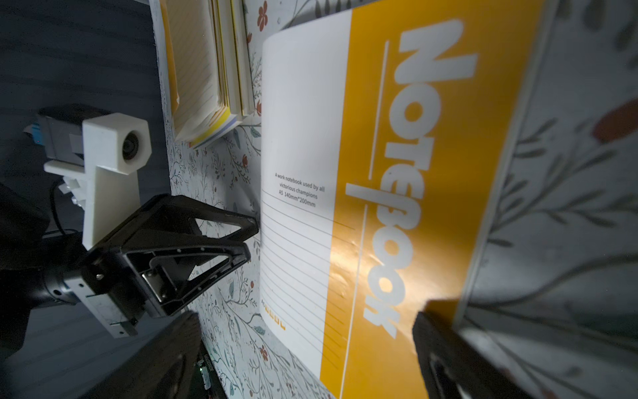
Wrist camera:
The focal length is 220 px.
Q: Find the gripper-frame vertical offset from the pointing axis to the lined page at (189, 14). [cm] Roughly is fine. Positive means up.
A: 13
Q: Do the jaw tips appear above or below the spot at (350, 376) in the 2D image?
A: Above
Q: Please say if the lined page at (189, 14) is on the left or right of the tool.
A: left
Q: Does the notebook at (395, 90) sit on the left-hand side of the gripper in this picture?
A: No
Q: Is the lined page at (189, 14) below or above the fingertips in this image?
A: Above
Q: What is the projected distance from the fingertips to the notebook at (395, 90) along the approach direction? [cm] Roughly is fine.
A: 4
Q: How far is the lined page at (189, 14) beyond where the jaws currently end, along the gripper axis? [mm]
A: 167
